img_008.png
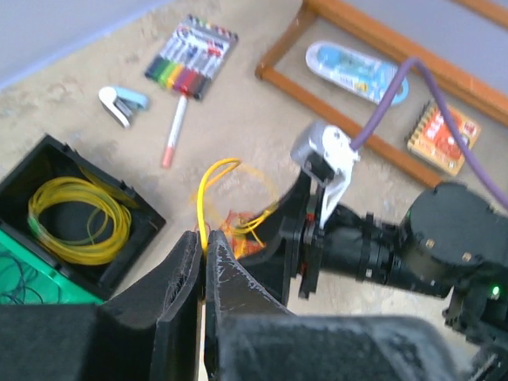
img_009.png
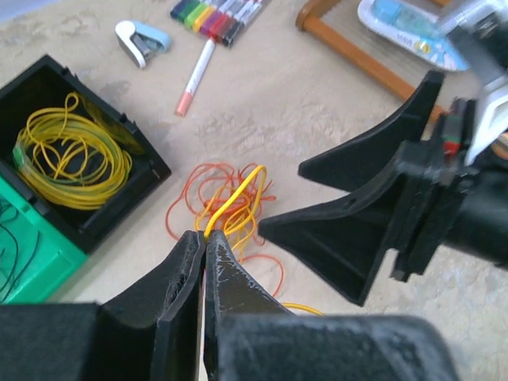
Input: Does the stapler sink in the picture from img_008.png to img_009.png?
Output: No.
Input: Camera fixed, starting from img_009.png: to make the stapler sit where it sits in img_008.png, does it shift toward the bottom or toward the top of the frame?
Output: Toward the bottom.
